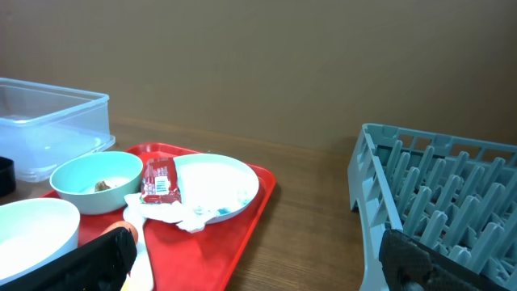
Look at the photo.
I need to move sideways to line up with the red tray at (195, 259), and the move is 7.3 centimeters to the left.
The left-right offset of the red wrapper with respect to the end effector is 13.4 centimeters to the left.
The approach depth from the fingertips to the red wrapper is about 23.1 centimeters.
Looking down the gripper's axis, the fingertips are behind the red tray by 15.4 centimeters.
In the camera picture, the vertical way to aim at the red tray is down.
